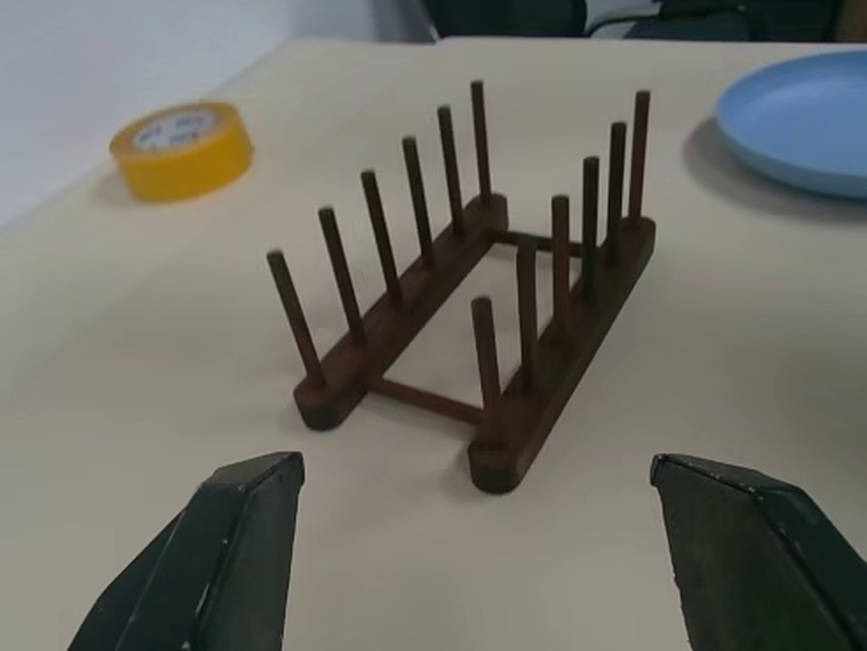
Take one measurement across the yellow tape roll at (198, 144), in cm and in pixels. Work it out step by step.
Real size ≈ 9.9 cm
Edge pixels: (124, 175), (243, 127)
Size in pixels = √((243 − 124)² + (175 − 127)²) = 128 px
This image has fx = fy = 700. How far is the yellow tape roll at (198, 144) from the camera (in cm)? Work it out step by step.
Distance = focal length × real size / size in pixels = 700 × 9.9 / 128 = 54.1 cm
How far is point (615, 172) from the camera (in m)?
0.339
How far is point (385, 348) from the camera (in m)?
0.349
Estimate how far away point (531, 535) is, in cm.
27.5
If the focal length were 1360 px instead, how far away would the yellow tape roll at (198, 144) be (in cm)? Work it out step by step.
Distance = focal length × real size / size in pixels = 1360 × 9.9 / 128 = 105.2 cm
